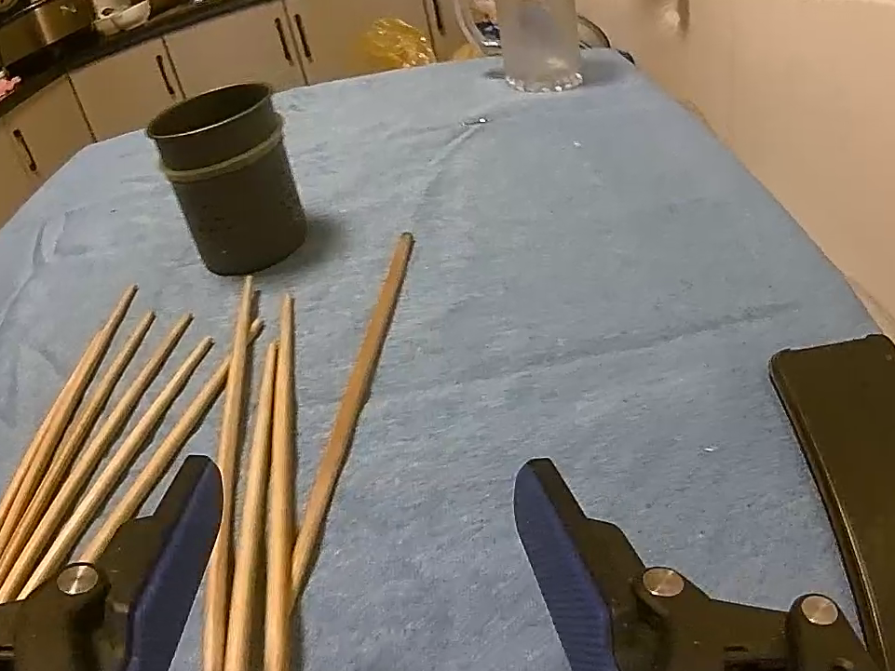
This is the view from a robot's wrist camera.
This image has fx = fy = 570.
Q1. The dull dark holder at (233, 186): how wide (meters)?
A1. roughly 0.071 m

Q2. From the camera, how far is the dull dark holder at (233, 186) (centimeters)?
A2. roughly 31.3 cm

